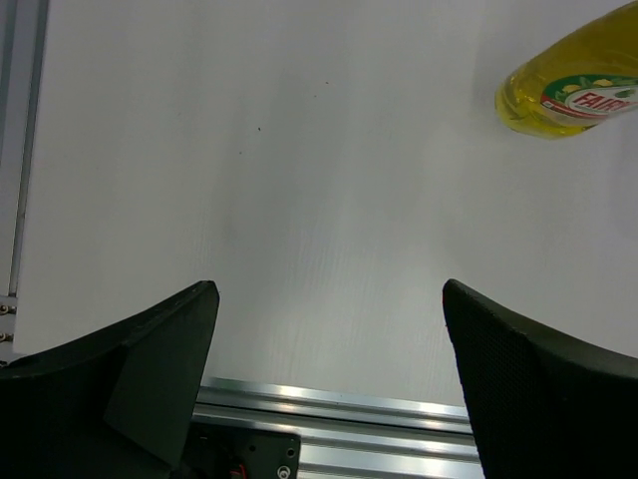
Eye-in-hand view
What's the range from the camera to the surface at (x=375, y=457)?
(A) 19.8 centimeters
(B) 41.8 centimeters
(B) 41.8 centimeters

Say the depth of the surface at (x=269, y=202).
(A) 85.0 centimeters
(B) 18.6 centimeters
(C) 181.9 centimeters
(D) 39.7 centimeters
(D) 39.7 centimeters

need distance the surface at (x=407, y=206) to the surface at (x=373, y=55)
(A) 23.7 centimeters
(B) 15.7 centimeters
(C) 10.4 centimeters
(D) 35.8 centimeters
(B) 15.7 centimeters

